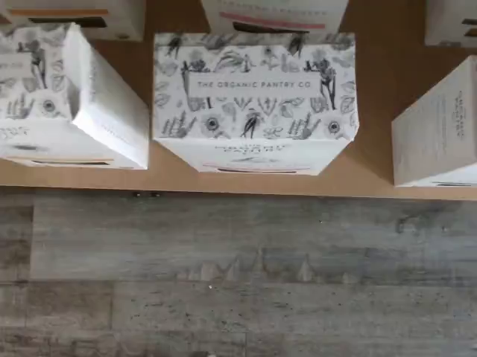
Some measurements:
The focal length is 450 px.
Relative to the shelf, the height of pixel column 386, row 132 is 0.000 metres.
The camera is 0.442 metres above the shelf.
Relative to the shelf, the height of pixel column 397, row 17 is 0.000 metres.
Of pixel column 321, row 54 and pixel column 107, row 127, pixel column 321, row 54 is higher.
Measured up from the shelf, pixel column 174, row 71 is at 0.185 metres.
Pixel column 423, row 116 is 0.099 metres above the shelf.
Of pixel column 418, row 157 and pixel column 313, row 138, pixel column 313, row 138 is higher.
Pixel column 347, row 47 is 0.190 metres above the shelf.
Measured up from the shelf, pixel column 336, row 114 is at 0.186 metres.
